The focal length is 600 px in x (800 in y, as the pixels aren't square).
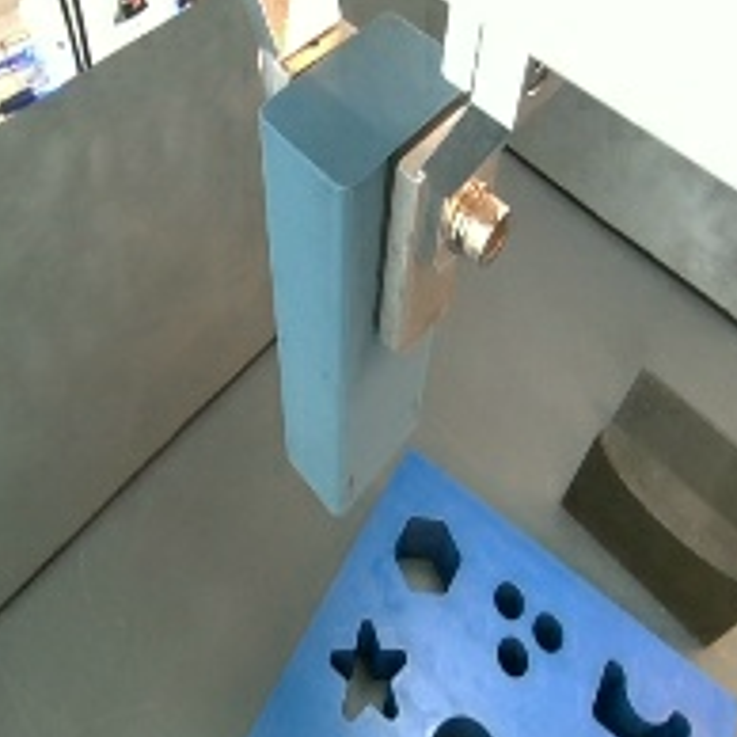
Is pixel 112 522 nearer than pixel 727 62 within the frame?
No

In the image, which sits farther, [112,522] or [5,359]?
[112,522]

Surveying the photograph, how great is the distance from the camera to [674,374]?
0.532 metres

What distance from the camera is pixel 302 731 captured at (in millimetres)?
327

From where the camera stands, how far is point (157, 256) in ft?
1.464

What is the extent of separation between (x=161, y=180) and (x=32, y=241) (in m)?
0.100

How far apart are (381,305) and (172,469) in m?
0.353

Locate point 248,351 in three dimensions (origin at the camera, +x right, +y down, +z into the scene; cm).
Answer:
(-10.2, -1.1, 49.9)

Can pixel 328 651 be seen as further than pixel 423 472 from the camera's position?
No

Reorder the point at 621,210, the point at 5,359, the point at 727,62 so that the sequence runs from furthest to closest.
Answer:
the point at 621,210, the point at 5,359, the point at 727,62

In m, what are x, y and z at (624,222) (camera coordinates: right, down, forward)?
(0.251, -0.108, 0.605)

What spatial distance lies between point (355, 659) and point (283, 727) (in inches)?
2.90

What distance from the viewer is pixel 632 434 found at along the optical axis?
484mm

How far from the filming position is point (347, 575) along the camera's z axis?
1.221 feet

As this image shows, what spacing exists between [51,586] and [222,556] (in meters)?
0.121

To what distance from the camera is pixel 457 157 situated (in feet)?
0.378

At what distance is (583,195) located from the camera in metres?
0.622

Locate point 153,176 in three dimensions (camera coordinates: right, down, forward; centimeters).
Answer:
(-16.3, -10.9, 44.3)

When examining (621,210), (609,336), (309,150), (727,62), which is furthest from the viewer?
(621,210)

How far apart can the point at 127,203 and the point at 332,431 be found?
0.332 metres

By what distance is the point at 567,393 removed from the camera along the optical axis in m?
0.515

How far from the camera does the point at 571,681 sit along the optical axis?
35.4 centimetres
